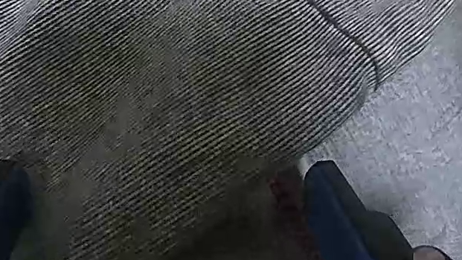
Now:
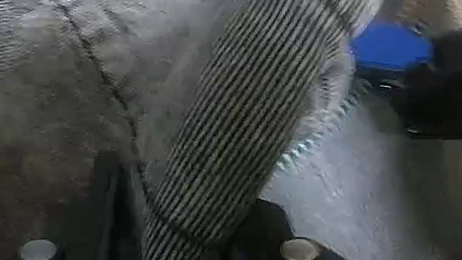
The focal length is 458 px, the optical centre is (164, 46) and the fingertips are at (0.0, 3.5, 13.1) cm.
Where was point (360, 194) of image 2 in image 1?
[461, 51]
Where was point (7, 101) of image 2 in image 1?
out of view
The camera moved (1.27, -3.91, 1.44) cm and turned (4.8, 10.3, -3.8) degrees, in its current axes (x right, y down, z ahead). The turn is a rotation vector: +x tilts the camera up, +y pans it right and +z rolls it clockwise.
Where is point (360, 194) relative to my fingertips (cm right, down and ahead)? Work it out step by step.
In image 1: (461, 51)
Lens distortion: too large to triangulate
Estimated depth ≈ 16.6 cm
Right of the camera ≈ 7.9 cm
Down from the camera ≈ 6.0 cm
Offset = (right, down, depth) - fingertips = (7.9, 6.0, 16.6) - (0.0, 3.5, 13.1) = (7.9, 2.5, 3.5) cm
Between the fingers? no
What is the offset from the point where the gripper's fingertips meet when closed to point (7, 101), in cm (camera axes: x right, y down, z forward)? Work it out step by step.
In image 1: out of view, so can't triangulate
Estimated depth ≈ 13.3 cm
Right of the camera ≈ -4.8 cm
Down from the camera ≈ 1.7 cm
Offset = (right, down, depth) - fingertips = (-4.8, 1.7, 13.3) - (0.0, 3.5, 13.1) = (-4.8, -1.8, 0.2) cm
Between the fingers? maybe
